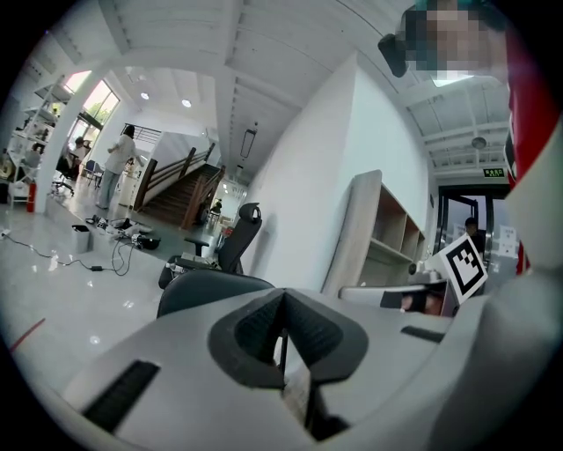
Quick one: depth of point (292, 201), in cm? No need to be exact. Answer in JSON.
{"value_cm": 85}

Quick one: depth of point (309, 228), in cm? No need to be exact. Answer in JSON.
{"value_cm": 59}

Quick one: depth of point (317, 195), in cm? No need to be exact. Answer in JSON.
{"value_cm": 61}

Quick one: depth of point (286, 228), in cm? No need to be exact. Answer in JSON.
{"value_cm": 81}

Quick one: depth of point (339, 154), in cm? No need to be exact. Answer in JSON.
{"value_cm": 53}

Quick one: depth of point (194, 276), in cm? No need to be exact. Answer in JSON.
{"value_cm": 35}

